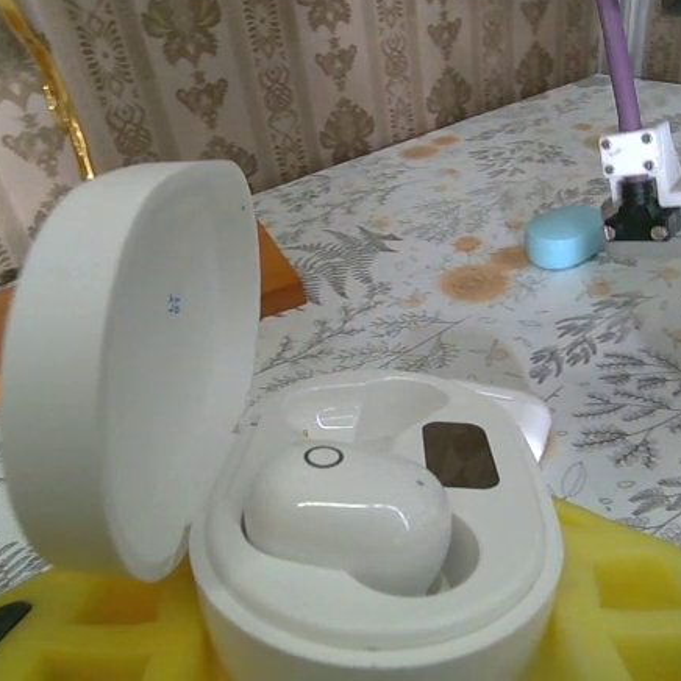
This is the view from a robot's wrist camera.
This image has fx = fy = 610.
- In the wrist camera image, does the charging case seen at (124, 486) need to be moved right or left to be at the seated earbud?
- Right
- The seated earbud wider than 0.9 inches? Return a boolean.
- False
